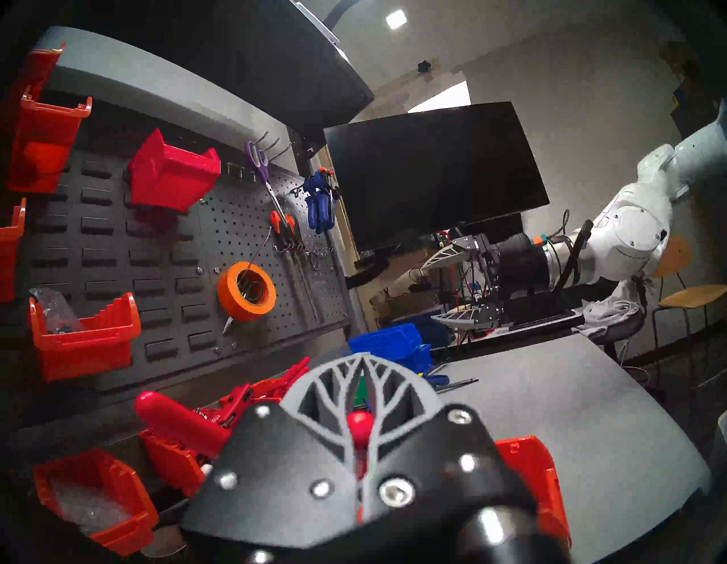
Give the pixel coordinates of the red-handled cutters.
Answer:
(179,419)

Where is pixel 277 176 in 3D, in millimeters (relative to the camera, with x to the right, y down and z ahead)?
(-253, -319, 797)

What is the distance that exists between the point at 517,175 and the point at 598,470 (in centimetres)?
77.4

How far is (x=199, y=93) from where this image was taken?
2.398ft

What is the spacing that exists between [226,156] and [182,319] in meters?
0.42

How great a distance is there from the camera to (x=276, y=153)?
1.02m

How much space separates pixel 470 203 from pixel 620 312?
1333 mm

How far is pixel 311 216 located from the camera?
0.78 metres

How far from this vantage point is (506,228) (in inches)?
85.48

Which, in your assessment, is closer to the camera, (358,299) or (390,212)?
(390,212)

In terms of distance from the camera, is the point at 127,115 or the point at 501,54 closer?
the point at 127,115

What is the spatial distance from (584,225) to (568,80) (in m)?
2.78

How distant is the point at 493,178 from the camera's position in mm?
756

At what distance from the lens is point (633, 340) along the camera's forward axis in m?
1.81

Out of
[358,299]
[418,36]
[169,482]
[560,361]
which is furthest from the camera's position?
[418,36]

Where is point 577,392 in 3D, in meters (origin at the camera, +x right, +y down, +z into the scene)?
(0.355, 0.180, 0.405)

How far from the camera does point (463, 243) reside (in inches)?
16.42

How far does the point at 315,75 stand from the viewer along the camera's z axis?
703mm
